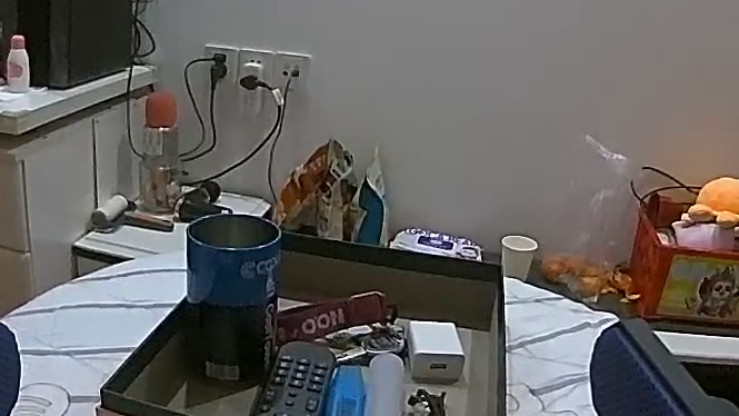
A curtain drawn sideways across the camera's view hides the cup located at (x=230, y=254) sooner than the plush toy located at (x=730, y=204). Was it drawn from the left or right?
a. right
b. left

b

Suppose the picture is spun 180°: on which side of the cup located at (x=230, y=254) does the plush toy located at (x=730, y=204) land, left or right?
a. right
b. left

b

